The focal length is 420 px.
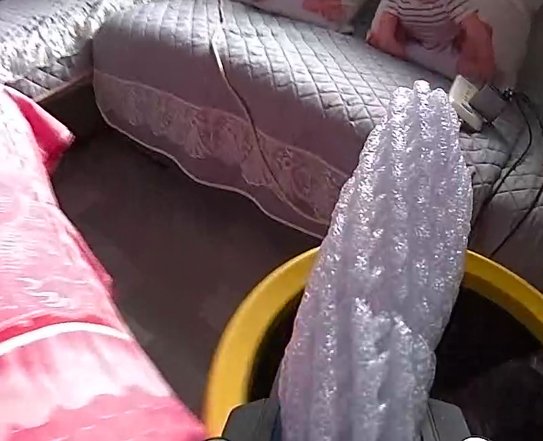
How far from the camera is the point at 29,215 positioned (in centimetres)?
27.9

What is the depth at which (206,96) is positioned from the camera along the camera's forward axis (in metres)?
0.785

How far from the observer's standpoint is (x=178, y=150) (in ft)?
2.946

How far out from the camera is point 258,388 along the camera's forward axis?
0.730 feet

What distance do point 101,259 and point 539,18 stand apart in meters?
1.212

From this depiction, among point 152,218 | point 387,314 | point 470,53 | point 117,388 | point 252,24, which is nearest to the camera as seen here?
point 387,314

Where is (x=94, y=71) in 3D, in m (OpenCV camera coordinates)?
(-0.478, -0.393, 0.992)

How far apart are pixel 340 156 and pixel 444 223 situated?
1.793ft

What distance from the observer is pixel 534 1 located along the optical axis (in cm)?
76.3

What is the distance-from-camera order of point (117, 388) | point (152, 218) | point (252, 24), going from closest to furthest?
point (117, 388) < point (252, 24) < point (152, 218)

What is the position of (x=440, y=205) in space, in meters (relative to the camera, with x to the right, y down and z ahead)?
(0.052, -0.005, 0.124)

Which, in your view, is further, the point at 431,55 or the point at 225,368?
the point at 431,55

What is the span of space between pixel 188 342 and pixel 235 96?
1.551 ft

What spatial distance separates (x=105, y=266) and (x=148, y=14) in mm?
607

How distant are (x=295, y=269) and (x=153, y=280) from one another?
0.693m

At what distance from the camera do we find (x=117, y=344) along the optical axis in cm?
23.5

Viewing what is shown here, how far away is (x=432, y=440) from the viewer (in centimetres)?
7.9

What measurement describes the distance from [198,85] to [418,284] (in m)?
0.757

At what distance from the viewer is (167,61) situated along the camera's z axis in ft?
2.672

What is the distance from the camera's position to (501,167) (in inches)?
23.42

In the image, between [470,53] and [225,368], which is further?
[470,53]

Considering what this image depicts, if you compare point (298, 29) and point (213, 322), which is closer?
point (213, 322)

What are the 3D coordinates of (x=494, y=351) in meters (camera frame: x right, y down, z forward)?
(0.173, 0.102, 0.286)
